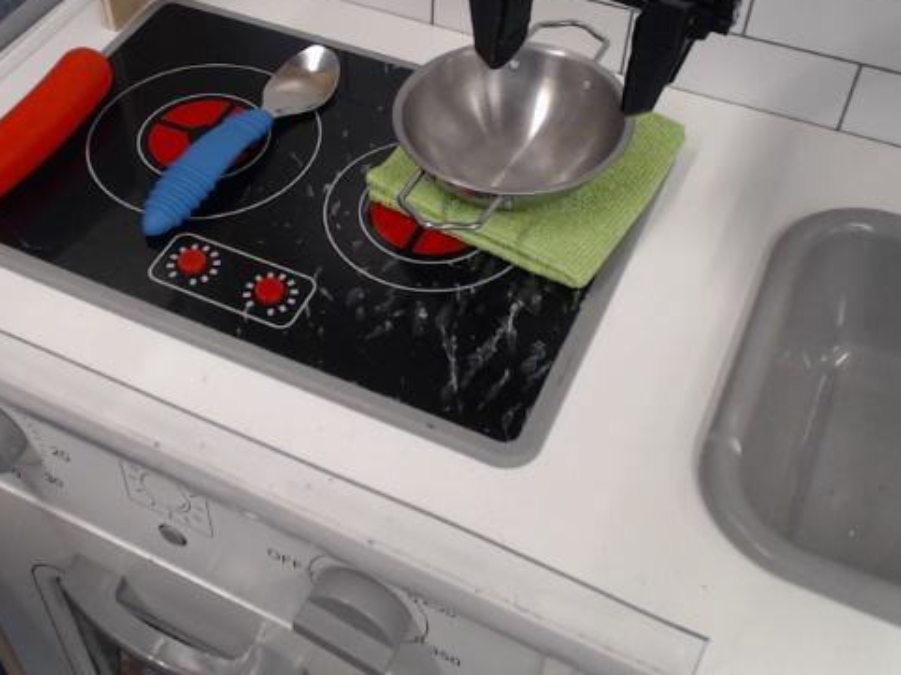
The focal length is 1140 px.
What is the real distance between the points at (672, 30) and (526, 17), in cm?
7.3
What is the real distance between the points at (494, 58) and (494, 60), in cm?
0.1
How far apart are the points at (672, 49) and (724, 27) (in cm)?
1.7
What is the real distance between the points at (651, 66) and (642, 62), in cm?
0.3
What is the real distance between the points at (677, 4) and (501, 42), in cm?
7.3
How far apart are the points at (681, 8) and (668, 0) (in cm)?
0.5
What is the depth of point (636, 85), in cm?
38.7
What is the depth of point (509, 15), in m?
0.410
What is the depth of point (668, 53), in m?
0.372
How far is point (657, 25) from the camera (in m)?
0.368
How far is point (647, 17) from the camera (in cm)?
36.8
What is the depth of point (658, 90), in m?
0.385
